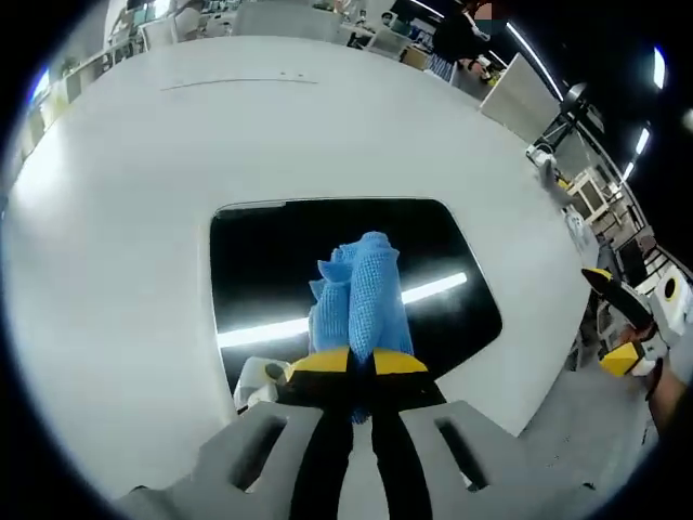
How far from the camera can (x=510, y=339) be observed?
0.191m

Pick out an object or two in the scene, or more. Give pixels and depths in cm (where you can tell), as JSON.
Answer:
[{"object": "mirror", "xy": [271, 260]}, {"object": "blue cloth", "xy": [357, 297], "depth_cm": 12.6}]

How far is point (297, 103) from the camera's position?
10.59 inches

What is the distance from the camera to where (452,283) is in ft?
0.630

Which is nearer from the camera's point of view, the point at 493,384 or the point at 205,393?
the point at 205,393

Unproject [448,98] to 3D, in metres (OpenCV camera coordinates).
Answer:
(0.342, -0.582, 0.644)

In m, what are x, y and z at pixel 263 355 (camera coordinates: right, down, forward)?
(-0.053, 0.057, 0.115)

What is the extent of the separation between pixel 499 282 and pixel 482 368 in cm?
10.7

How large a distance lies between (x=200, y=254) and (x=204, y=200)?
4.8 centimetres

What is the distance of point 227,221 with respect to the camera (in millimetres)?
147

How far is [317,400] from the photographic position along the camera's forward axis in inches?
2.76

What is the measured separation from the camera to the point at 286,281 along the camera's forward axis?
143mm

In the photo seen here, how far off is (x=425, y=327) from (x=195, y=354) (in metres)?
0.159

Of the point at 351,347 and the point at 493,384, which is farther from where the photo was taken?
the point at 493,384

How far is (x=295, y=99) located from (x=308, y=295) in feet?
0.976

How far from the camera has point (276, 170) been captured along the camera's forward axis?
0.189m

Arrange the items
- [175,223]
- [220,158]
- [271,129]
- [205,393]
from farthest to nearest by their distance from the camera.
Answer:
[271,129] > [220,158] > [175,223] > [205,393]

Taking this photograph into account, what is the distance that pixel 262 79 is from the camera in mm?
292
